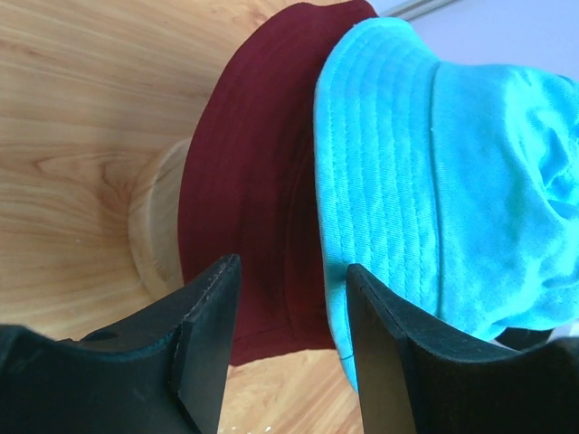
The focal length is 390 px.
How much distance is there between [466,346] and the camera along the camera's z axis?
7.1 centimetres

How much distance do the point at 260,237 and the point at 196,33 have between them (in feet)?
0.838

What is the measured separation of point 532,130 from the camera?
0.180 meters

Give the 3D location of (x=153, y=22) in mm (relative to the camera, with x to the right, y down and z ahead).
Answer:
(-109, -156, 314)

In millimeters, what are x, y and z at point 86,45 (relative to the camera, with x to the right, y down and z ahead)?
(-135, -114, 261)

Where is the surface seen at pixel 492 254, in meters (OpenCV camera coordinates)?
(0.084, 0.016, 0.160)

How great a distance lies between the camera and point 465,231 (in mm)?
160

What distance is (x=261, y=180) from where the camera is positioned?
0.186 m

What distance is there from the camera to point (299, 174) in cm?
18.8

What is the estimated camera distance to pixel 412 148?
166 mm

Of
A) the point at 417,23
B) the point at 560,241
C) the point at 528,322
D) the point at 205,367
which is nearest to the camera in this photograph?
the point at 205,367

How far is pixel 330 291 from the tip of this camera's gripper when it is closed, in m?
0.024

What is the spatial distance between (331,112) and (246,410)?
0.877 feet

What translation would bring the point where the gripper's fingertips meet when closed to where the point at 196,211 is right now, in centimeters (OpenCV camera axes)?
(-4.4, -2.3, 3.2)

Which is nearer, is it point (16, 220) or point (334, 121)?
point (334, 121)

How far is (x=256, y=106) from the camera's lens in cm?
18.9

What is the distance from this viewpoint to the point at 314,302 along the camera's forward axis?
190 mm

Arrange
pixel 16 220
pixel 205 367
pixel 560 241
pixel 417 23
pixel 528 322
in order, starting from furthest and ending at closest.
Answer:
pixel 417 23
pixel 16 220
pixel 528 322
pixel 560 241
pixel 205 367

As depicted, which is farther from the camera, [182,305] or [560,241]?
[560,241]

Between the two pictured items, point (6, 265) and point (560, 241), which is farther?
point (6, 265)

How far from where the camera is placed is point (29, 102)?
22.4 centimetres

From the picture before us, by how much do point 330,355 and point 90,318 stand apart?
299mm

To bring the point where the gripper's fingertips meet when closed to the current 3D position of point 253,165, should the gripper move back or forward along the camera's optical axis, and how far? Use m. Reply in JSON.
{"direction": "forward", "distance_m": 0.037}

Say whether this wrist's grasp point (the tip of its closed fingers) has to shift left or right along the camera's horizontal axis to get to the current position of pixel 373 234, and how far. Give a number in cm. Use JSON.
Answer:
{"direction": "right", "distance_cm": 3.3}

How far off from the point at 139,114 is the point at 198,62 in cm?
9.4

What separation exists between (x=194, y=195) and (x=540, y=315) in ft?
0.565

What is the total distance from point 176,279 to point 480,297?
0.611ft
